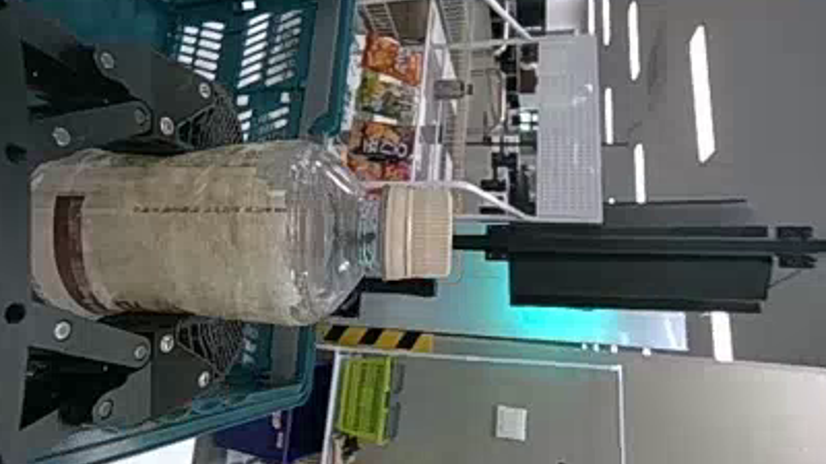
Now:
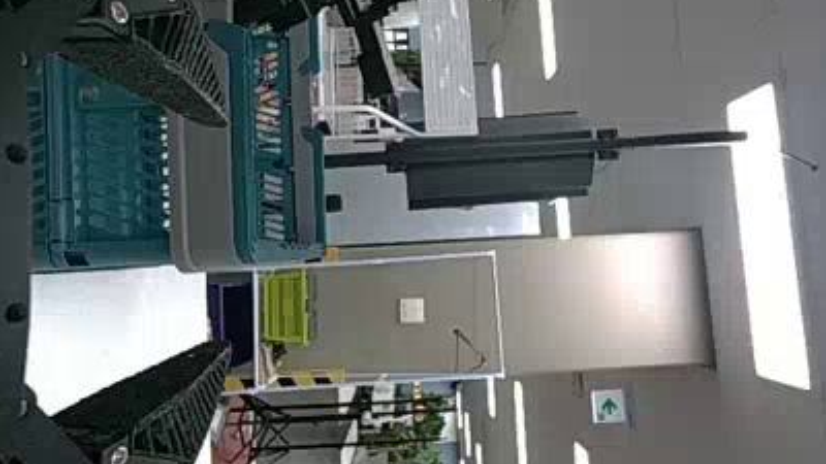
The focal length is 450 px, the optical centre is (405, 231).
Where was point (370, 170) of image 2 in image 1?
[478, 252]
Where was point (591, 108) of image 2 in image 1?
[762, 197]
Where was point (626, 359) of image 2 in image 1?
out of view
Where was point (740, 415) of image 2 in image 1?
out of view
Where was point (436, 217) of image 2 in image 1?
[553, 316]
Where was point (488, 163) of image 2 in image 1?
[615, 260]
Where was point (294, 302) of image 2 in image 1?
[374, 392]
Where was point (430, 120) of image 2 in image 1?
[542, 203]
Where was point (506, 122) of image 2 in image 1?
[646, 210]
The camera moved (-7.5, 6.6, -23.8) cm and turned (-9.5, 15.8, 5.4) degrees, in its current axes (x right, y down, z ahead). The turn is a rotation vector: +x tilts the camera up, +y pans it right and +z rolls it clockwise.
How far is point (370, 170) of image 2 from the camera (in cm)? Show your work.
In image 1: (478, 252)
Lens distortion: small
Without the rotation = (478, 252) rotated by (9.5, -15.8, -5.4) degrees = (351, 176)
Parallax in x = 351 - 370 = -19 px
Pixels from centre = 351 - 405 = -54 px
Depth = (focal length · move right - pixels from centre · move ahead) / parallax = (450 · (-7.5) - (-54) · (-23.8)) / (-19) = (-3375 - 1285.2) / (-19) = -4660.2 / (-19) = 245.3 cm
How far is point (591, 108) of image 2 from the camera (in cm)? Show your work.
In image 1: (762, 197)
Lens distortion: small
Without the rotation = (762, 197) rotated by (9.5, -15.8, -5.4) degrees = (592, 107)
Parallax in x = 592 - 591 = 1 px, too small to triangulate
Estimated depth ≈ 358.5 cm
